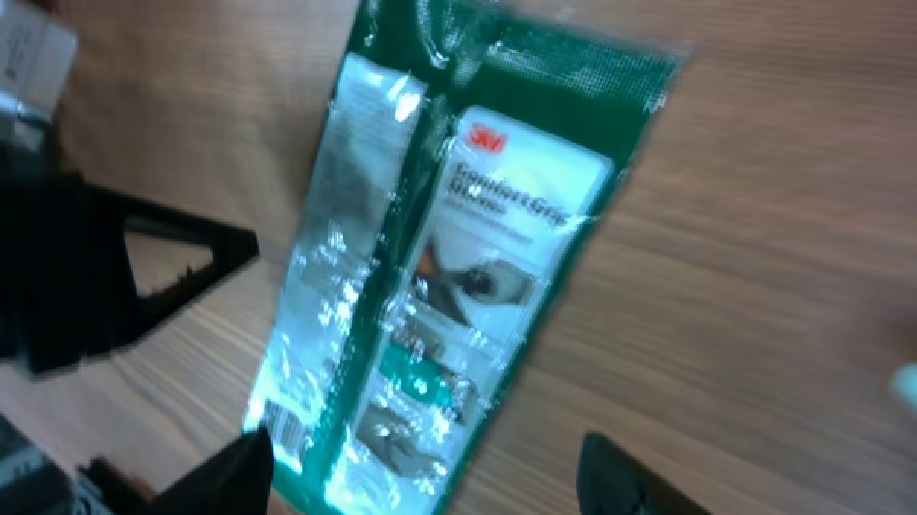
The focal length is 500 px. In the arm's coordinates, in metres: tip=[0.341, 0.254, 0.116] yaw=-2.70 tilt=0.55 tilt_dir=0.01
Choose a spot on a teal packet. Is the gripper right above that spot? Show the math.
Teal packet: at (492, 107)
Where the gripper would land: (575, 304)
Error right in the picture ≈ -0.038 m
Error up in the picture ≈ 0.079 m
Picture right, in the arm's axes = (cos(yaw), sin(yaw)) = (cos(-2.70), sin(-2.70)) = (-0.904, -0.427)
Picture up, in the arm's axes = (-sin(yaw), cos(yaw)) = (0.427, -0.904)
Move = error right × picture right + error up × picture up = -0.038 × (-0.904, -0.427) + 0.079 × (0.427, -0.904) = (0.068, -0.055) m
New position = tip + move = (0.341, 0.254) + (0.068, -0.055) = (0.409, 0.199) m
Distance to move = √(0.068² + (-0.055)²) = 0.087 m
Lined up (within 0.02 m)? 0.087 ≥ 0.02, so no
